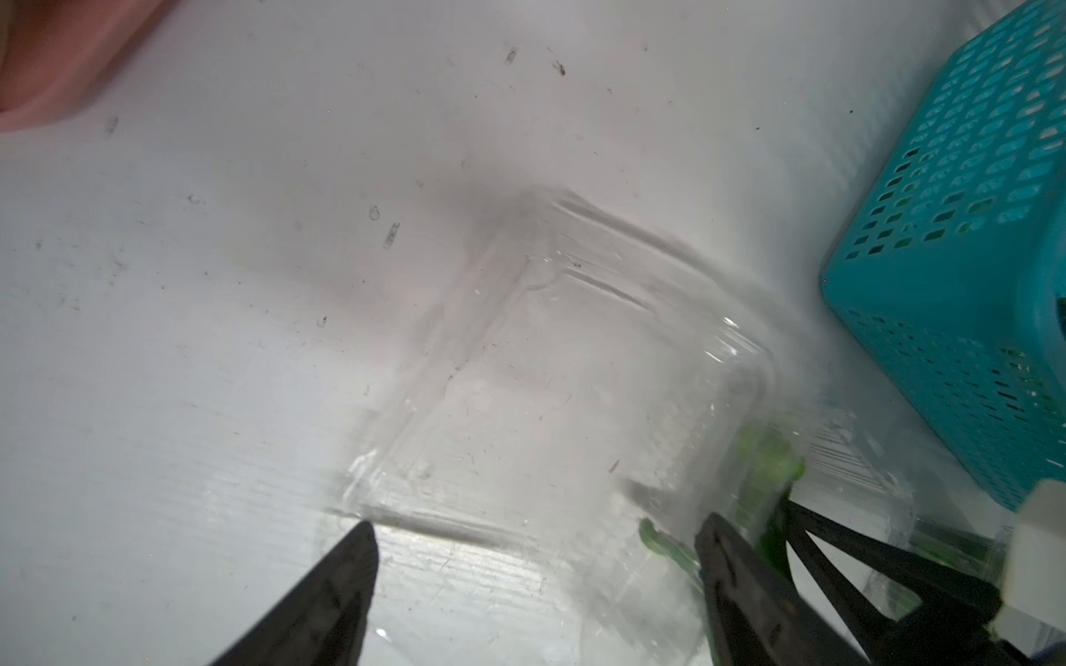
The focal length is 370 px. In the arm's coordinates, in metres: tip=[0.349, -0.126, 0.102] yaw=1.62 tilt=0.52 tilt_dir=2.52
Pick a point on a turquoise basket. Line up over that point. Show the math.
Turquoise basket: pixel (945, 271)
Where the gripper would land: (471, 428)
Gap right in the image: about 0.205 m
Gap up in the image: about 0.067 m
Image right, in the arm's axes = (cos(yaw), sin(yaw)) = (cos(1.62), sin(1.62)) = (-0.049, 0.999)
Image up, in the arm's axes = (-sin(yaw), cos(yaw)) = (-0.999, -0.049)
Move = gap right * image right + gap up * image up = 0.205 * (-0.049, 0.999) + 0.067 * (-0.999, -0.049) = (-0.077, 0.202) m
Target = tip + move = (0.349, -0.126) + (-0.077, 0.202) = (0.272, 0.076) m
Length of the move = sqrt((-0.077)^2 + 0.202^2) = 0.216 m
Lined up already (within 0.02 m)? 0.216 >= 0.02, so no
